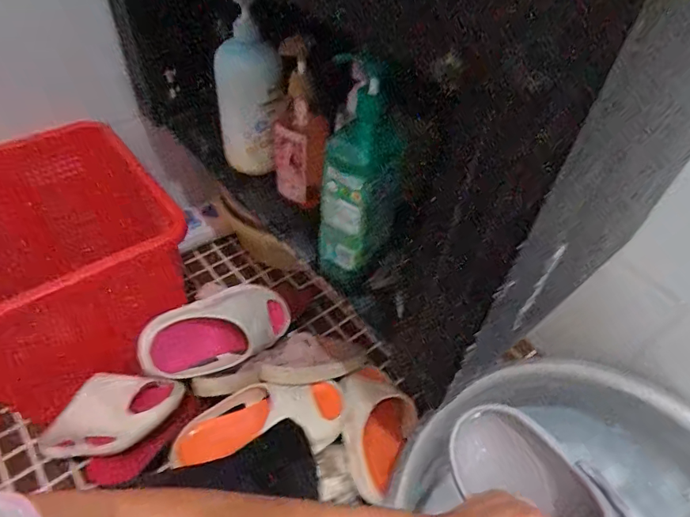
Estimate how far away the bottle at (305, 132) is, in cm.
65.2
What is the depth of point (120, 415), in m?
0.67
